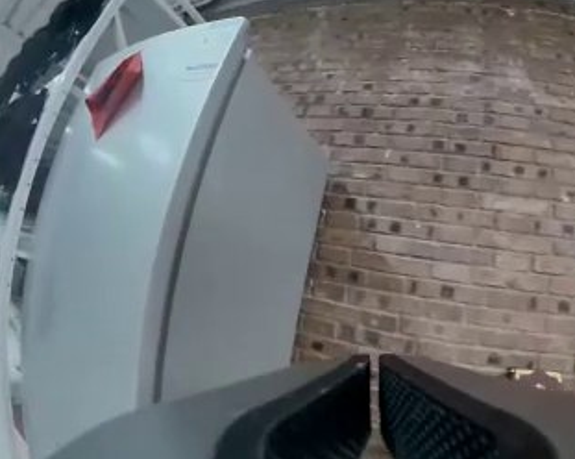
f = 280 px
the point at (415, 102) depth (from camera) (inches)	34
closer one (the point at (433, 232), the point at (348, 117))	point at (433, 232)
spatial distance the point at (222, 324) to the point at (415, 102) (inches)	36
the point at (280, 204) distance to camera (inches)	26
the point at (572, 137) depth from viewpoint (inches)	23
